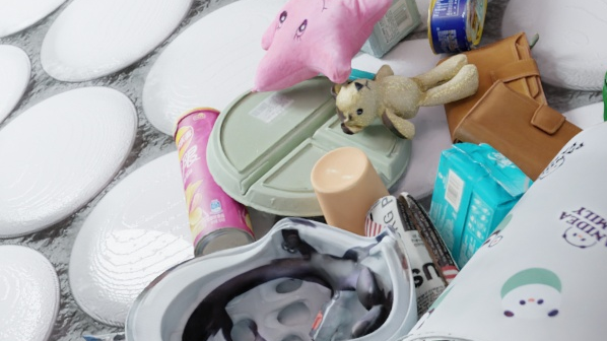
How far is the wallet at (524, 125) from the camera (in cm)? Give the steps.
Opposite edges: (469, 99), (562, 147)
Real span across the view ≈ 10.2 cm
Apparent span = √((562 - 469)² + (147 - 99)²) = 105 px
Focal length ≈ 930 px
Depth = focal length × real span / apparent span = 930 × 10.2 / 105 = 90.3 cm
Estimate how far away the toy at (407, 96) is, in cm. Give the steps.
Opposite edges: (335, 105), (478, 84)
Real span across the view ≈ 15.6 cm
Apparent span = √((478 - 335)² + (105 - 84)²) = 145 px
Depth = focal length × real span / apparent span = 930 × 15.6 / 145 = 100.1 cm
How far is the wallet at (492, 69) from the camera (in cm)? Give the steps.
Opposite edges: (538, 34), (451, 140)
Real span across the view ≈ 14.9 cm
Apparent span = √((538 - 451)² + (140 - 34)²) = 137 px
Depth = focal length × real span / apparent span = 930 × 14.9 / 137 = 101.1 cm
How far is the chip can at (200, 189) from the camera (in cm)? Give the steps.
Opposite edges: (192, 110), (226, 249)
Real span across the view ≈ 16.3 cm
Apparent span = √((226 - 192)² + (249 - 110)²) = 143 px
Depth = focal length × real span / apparent span = 930 × 16.3 / 143 = 106.0 cm
